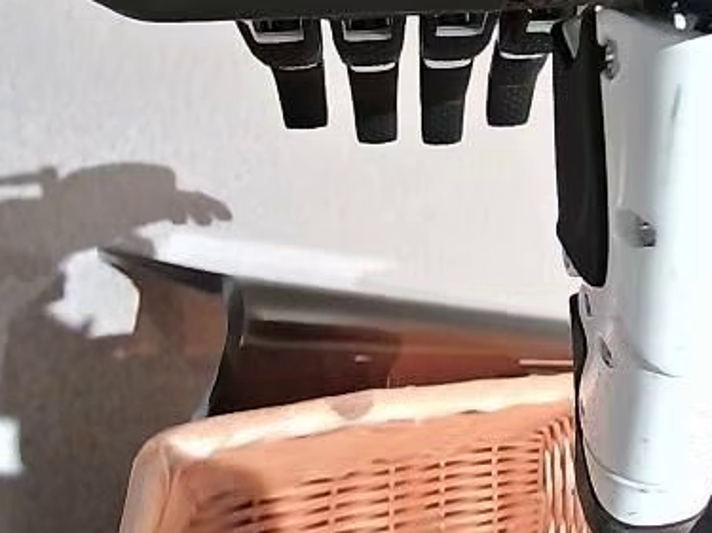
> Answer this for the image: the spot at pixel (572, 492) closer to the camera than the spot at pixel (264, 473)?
no
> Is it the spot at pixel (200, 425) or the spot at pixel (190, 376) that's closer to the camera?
the spot at pixel (200, 425)
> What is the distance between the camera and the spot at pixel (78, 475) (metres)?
approx. 0.534 metres
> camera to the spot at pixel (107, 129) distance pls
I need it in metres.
approx. 0.566 metres
